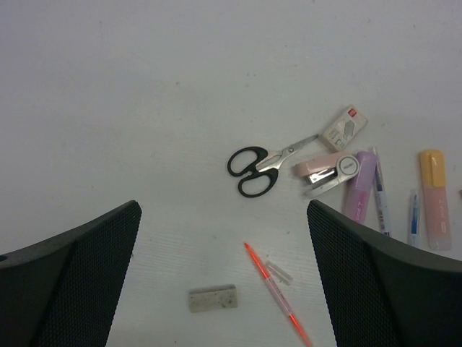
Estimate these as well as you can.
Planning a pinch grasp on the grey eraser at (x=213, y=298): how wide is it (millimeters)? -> 24 millimeters.
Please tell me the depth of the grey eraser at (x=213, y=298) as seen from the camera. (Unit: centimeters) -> 31 centimeters.
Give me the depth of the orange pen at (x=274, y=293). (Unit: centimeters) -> 32 centimeters.
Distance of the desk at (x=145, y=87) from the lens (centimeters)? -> 34 centimeters.
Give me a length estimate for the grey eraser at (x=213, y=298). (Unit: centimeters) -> 5 centimeters.
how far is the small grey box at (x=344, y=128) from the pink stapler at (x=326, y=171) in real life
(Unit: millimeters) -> 57 millimeters.
